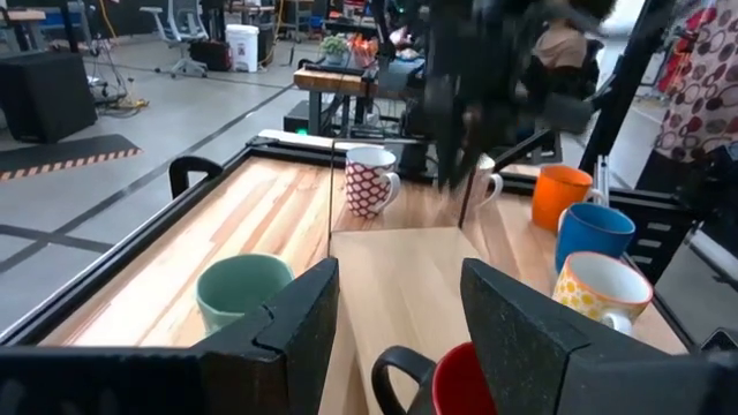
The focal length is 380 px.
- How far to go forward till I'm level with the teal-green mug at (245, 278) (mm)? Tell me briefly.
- Something like 245 millimetres.
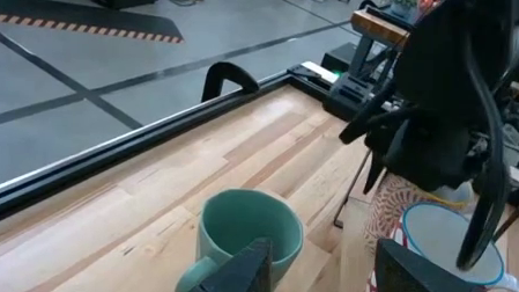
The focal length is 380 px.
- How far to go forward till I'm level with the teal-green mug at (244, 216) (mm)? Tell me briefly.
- Something like 231 millimetres.
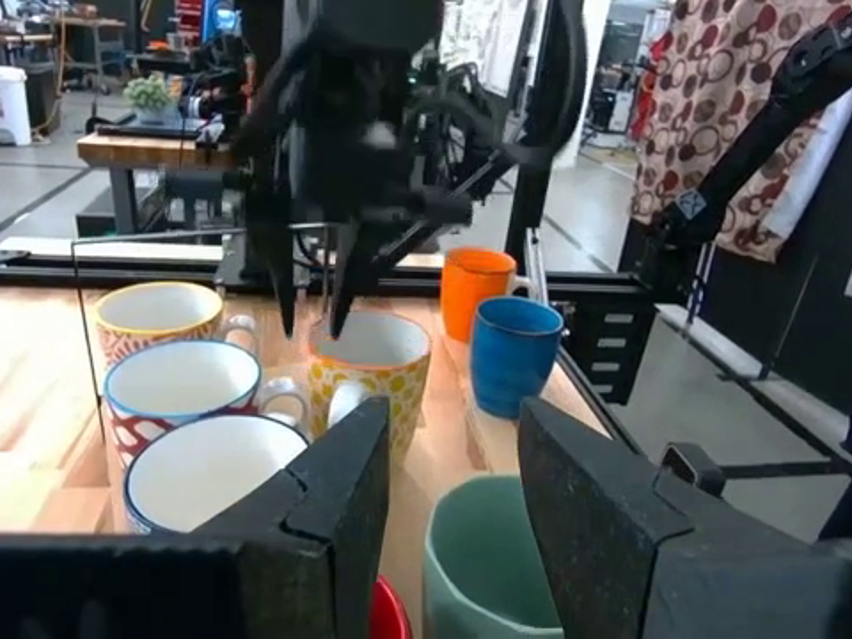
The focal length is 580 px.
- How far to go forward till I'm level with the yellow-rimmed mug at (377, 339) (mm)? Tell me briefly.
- Something like 346 millimetres.
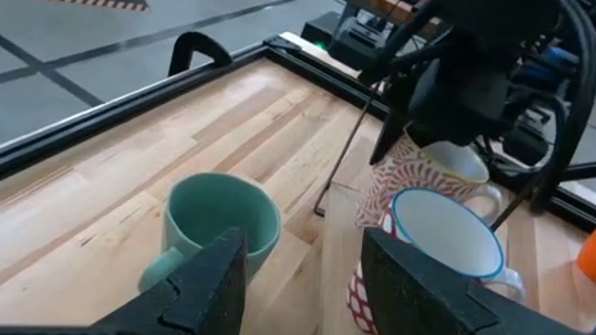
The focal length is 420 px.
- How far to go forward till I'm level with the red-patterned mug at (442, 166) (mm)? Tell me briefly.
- Something like 214 millimetres.
